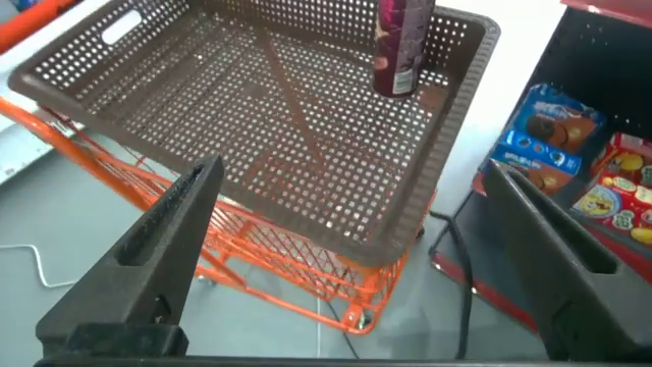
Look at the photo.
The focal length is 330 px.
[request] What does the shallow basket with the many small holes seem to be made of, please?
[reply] It looks like plastic.
[request] Give me the range from the camera to the brown basket @ (255,153).
[reply] 43.1 cm
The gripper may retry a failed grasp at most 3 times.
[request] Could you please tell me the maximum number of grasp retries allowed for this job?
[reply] 3 times
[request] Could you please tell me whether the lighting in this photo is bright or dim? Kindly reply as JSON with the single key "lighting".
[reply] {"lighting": "bright"}
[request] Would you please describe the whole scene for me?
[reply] The view looks down past two dark gripper fingers at a shallow perforated basket resting on a wire shopping cart, with a tall can-like container inside the basket. To the right, colorful packages sit on a dark shelf with red edges. The floor below is a plain grey, with a few cables visible.
